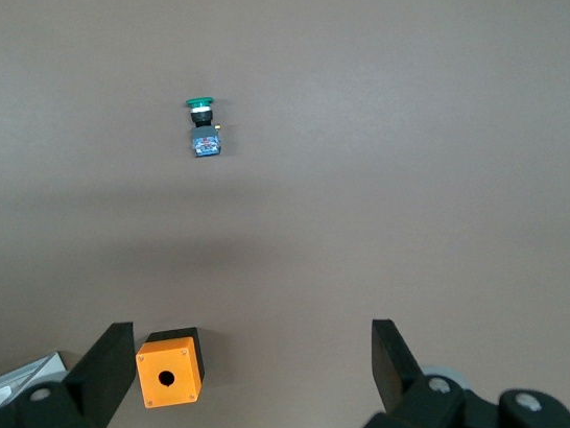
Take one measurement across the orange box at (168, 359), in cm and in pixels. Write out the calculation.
Physical span ≈ 9.7 cm
Edges: (164, 332), (176, 403)
Span in the image = √((176 - 164)² + (403 - 332)²) = 72 px
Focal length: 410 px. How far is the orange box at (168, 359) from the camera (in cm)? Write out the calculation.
Distance = focal length × physical span / span in the image = 410 × 9.7 / 72 = 55.2 cm
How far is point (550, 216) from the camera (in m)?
0.58
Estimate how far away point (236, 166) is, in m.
0.57
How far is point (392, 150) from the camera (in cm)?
57.4
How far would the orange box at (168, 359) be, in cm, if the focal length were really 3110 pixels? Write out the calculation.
Distance = focal length × physical span / span in the image = 3110 × 9.7 / 72 = 419.0 cm
